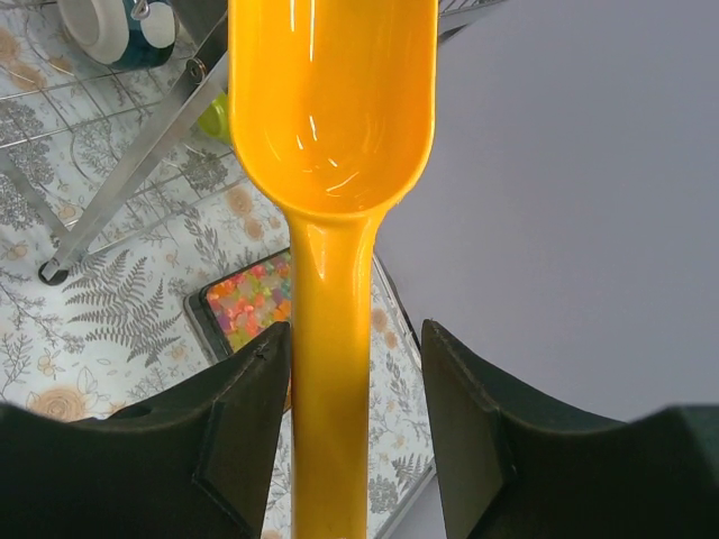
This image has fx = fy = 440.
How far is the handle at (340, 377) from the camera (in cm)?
12.6
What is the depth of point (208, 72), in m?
0.18
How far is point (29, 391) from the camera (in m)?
0.39
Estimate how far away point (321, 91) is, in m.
0.14
